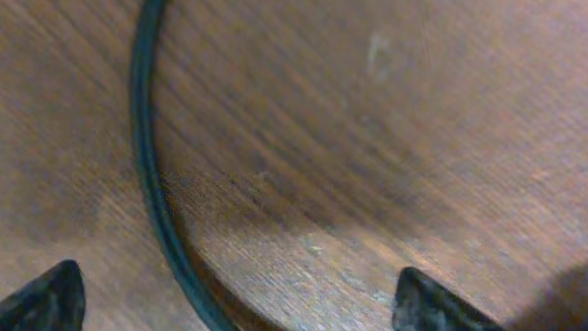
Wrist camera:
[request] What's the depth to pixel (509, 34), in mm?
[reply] 131mm
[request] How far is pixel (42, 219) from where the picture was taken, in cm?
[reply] 11.6cm
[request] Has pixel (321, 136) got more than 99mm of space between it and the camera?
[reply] yes
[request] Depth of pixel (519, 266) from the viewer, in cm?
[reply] 13.3cm
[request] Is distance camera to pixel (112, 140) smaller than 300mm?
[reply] yes
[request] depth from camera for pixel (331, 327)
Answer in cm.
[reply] 12.7cm
